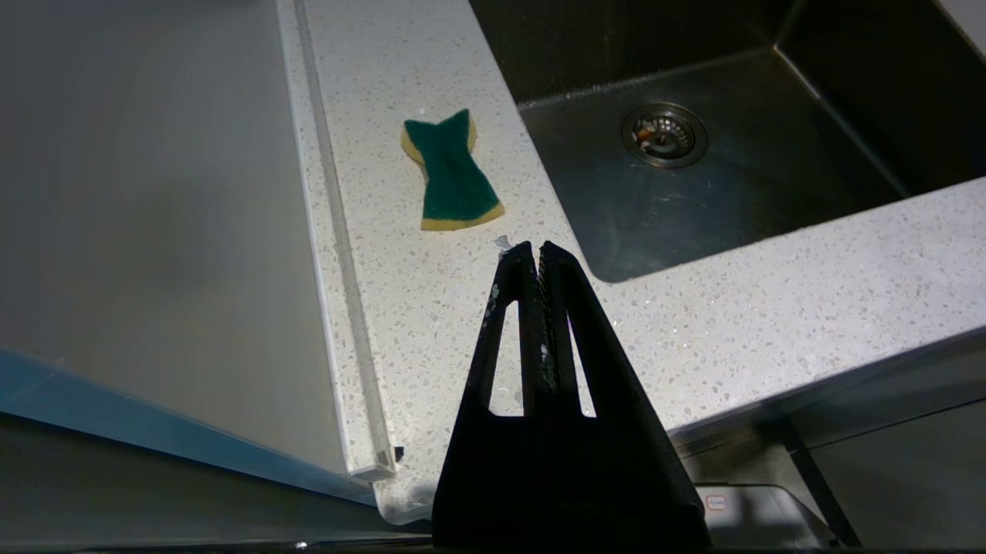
Would the round drain sit on the right once the photo is rotated through 180 degrees?
no

If the round drain swapped spots with whatever lies at the centre of the frame, would the centre item head left or right?
right

Would the sponge need a longer hook than the round drain to pull it in to the camera?
no

